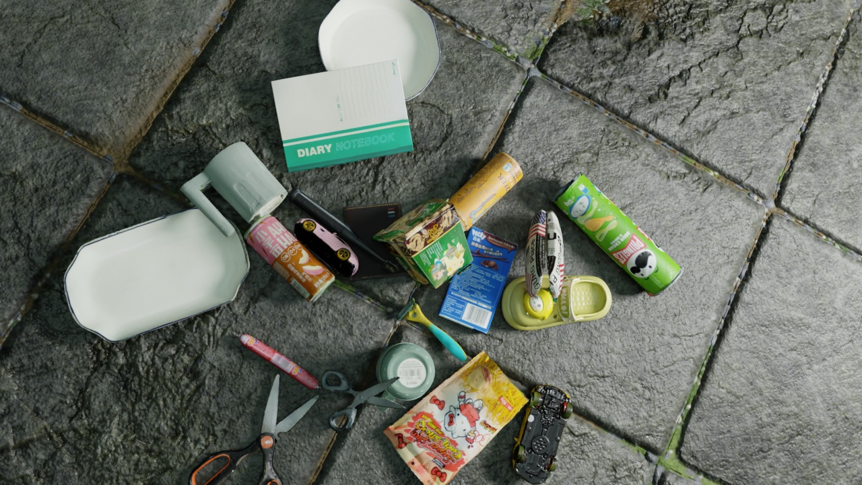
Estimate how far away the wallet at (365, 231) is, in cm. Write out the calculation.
Opposite edges: (371, 204), (379, 277)
Actual size ≈ 12.0 cm
Apparent size = √((379 − 371)² + (277 − 204)²) = 73 px
Focal length ≈ 620 px
Depth = focal length × actual size ÷ apparent size = 620 × 12.0 ÷ 73 = 101.9 cm
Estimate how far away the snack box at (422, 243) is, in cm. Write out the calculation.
Opposite edges: (391, 253), (455, 209)
Actual size ≈ 12.2 cm
Apparent size = √((455 − 391)² + (253 − 209)²) = 78 px
Depth = focal length × actual size ÷ apparent size = 620 × 12.2 ÷ 78 = 97.0 cm
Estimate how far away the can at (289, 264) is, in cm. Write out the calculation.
Opposite edges: (254, 223), (323, 291)
Actual size ≈ 15.1 cm
Apparent size = √((323 − 254)² + (291 − 223)²) = 97 px
Depth = focal length × actual size ÷ apparent size = 620 × 15.1 ÷ 97 = 96.5 cm
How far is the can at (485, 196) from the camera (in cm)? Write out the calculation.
Opposite edges: (457, 216), (516, 161)
Actual size ≈ 13.3 cm
Apparent size = √((516 − 457)² + (216 − 161)²) = 81 px
Depth = focal length × actual size ÷ apparent size = 620 × 13.3 ÷ 81 = 101.8 cm
